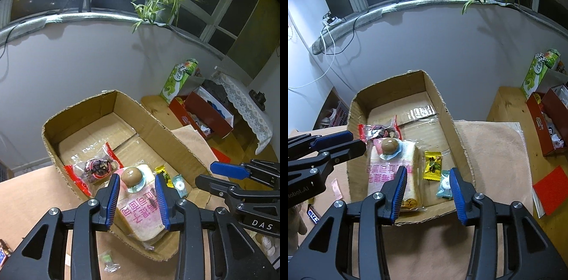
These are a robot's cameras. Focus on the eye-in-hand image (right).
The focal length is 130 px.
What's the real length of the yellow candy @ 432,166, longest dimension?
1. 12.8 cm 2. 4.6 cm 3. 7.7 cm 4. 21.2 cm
2

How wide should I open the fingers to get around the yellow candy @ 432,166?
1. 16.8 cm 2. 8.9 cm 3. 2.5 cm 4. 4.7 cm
3

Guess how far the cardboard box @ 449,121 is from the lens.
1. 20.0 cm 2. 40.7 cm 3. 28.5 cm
1

